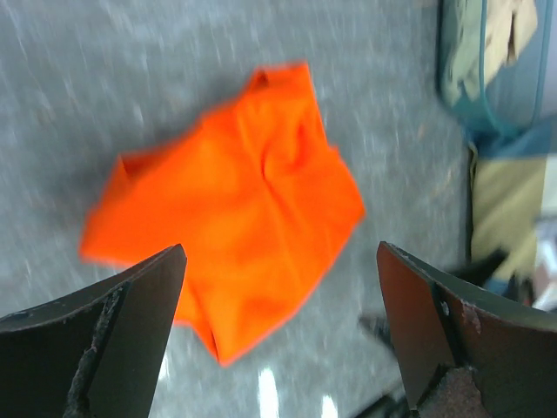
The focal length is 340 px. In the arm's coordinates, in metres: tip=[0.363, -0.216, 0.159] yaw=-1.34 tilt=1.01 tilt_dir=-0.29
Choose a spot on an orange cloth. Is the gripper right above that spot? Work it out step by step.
Orange cloth: at (259, 202)
Spot straight below the gripper: (179, 230)
Offset right in the picture ≈ 0.063 m
Offset up in the picture ≈ 0.018 m
Picture right, in the arm's axes = (cos(yaw), sin(yaw)) = (cos(-1.34), sin(-1.34)) = (0.229, -0.973)
Picture up, in the arm's axes = (-sin(yaw), cos(yaw)) = (0.973, 0.229)
Move = offset right * picture right + offset up * picture up = 0.063 * (0.229, -0.973) + 0.018 * (0.973, 0.229) = (0.032, -0.057) m
Goal = tip + move = (0.363, -0.216) + (0.032, -0.057) = (0.395, -0.273) m
Distance to move = sqrt(0.032^2 + (-0.057)^2) = 0.065 m
Lined up (within 0.02 m)? 0.065 >= 0.02, so no
